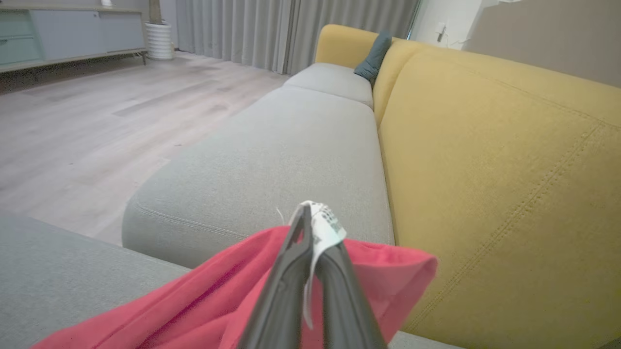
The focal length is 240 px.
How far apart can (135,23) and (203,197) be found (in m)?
2.803

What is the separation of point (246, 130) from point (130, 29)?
2.491 m

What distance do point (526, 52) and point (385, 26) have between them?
262.0cm

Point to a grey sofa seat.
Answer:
(301, 141)

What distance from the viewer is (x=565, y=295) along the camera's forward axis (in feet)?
0.957

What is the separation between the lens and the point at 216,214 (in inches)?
17.75

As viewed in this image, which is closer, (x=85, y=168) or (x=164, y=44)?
(x=85, y=168)

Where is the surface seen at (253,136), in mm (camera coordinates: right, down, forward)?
(-167, -166, 688)

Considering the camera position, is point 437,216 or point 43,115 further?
point 43,115

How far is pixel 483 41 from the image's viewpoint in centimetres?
106.7

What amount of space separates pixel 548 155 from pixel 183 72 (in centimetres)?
299.5

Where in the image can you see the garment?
(213,290)

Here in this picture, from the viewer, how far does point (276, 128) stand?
2.491 ft

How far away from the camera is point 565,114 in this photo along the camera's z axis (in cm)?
25.7

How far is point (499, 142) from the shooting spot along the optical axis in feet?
1.030

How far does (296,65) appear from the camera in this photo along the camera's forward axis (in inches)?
127.15

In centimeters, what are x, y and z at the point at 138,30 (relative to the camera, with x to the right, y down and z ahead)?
(-169.0, -160.4, 224.8)

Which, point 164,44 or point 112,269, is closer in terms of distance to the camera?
point 112,269

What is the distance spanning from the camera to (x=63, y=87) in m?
1.665
